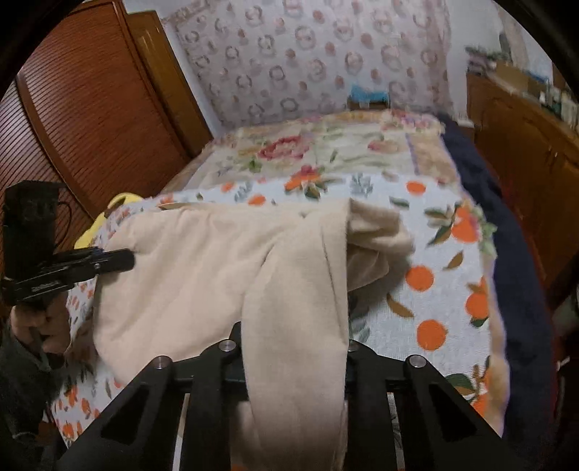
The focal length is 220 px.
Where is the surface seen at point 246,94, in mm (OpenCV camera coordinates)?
(-370, -1349, 1625)

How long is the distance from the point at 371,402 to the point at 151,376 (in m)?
0.07

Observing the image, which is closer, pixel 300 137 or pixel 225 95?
pixel 300 137

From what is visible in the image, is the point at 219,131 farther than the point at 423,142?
Yes

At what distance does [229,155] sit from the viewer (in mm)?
1107

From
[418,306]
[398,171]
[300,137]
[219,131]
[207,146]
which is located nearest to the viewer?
[418,306]

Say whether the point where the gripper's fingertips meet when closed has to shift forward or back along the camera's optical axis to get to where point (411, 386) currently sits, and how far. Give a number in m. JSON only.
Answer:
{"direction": "back", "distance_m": 0.072}

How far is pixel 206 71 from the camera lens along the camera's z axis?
146.5 centimetres

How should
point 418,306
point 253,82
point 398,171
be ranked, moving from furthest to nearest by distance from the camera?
point 253,82 → point 398,171 → point 418,306

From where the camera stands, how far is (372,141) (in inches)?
32.48

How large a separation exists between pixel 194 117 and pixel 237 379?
2.25m

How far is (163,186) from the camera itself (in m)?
1.09

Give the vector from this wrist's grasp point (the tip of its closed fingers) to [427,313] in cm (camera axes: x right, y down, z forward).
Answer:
(11.5, 1.8, 2.5)

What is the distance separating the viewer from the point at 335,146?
0.87 meters

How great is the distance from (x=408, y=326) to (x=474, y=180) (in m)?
0.72

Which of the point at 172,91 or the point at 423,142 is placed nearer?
the point at 423,142

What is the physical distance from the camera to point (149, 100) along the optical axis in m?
0.87

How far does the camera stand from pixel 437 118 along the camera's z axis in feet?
2.89

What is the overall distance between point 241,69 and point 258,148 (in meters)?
1.10

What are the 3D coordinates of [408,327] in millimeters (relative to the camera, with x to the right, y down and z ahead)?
(96, 64, 152)

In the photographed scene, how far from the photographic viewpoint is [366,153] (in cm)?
77.6

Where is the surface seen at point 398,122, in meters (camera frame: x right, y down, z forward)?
(0.538, -0.608, 0.873)

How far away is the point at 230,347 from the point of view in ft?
0.26

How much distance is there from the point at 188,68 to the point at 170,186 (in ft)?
4.74

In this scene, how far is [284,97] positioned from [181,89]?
3.123 feet

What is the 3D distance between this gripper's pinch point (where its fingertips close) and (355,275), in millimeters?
59

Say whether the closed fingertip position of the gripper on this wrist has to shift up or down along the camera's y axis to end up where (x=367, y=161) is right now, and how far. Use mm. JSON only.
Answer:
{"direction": "up", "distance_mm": 348}
